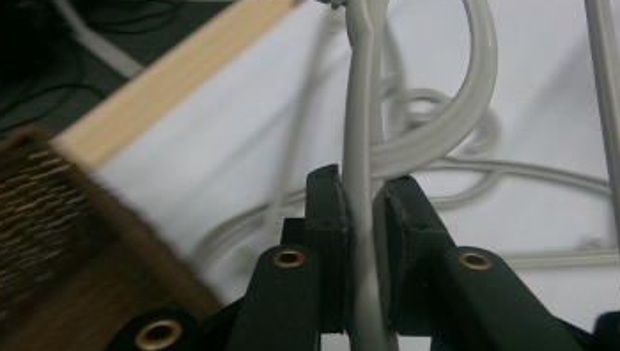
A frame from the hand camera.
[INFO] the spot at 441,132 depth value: 10.2 centimeters.
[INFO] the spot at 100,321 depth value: 31.1 centimeters.
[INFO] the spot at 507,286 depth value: 6.2 centimeters.
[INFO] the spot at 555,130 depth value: 36.2 centimeters.
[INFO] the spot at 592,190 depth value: 32.8 centimeters.
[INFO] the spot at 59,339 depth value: 30.9 centimeters.
